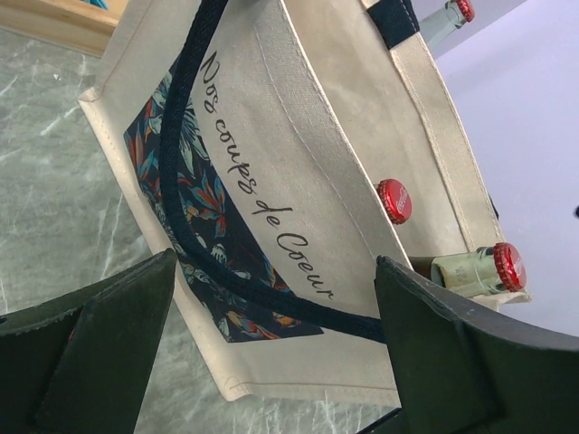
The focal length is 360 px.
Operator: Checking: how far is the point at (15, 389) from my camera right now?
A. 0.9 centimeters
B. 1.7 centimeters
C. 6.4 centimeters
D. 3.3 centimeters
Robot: C
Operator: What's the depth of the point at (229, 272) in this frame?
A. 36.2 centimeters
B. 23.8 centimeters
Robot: B
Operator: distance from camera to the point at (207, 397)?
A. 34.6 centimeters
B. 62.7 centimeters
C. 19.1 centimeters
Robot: A
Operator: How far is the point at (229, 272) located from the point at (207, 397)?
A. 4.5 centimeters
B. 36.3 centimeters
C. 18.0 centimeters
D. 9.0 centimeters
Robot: C
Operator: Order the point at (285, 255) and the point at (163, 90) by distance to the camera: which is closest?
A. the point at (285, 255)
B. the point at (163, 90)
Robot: A
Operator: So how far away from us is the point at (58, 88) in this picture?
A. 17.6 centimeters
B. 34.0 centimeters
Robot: B
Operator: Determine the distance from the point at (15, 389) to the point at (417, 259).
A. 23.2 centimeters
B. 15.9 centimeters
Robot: A
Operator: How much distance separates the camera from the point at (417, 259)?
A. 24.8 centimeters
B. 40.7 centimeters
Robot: A
